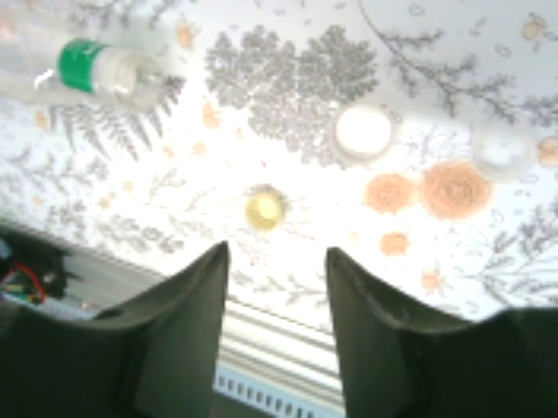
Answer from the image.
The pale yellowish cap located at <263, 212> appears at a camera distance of 26.7 cm.
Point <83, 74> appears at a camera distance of 22.1 cm.
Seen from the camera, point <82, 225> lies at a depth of 35.7 cm.
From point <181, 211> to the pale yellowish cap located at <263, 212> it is 8.2 cm.
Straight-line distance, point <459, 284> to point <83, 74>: 29.2 cm.
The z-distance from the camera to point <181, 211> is 30.3 cm.
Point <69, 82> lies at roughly 22.7 cm from the camera.
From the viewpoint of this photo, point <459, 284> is 24.0 cm away.
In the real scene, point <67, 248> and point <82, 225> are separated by 4.9 cm, point to point.
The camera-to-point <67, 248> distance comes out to 38.1 cm.
